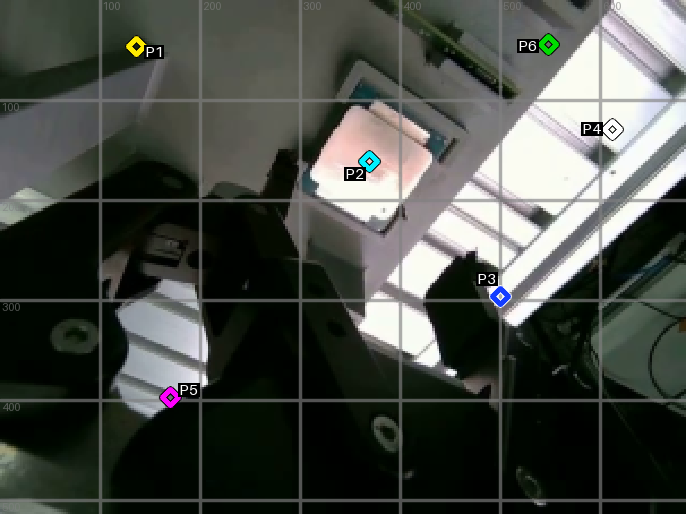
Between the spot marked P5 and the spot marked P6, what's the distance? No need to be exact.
Around 31 cm.
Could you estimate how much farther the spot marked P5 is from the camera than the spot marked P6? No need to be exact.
Something like 13 cm.
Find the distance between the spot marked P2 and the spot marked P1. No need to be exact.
11 cm
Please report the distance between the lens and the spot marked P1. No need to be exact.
17 cm, roughly.
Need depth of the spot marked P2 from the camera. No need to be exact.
The camera is 18 cm from the spot marked P2.
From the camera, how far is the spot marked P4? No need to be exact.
It's 19 cm away.
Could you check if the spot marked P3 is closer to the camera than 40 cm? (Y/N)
Y
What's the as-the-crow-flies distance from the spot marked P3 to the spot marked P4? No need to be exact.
They're about 10 cm apart.
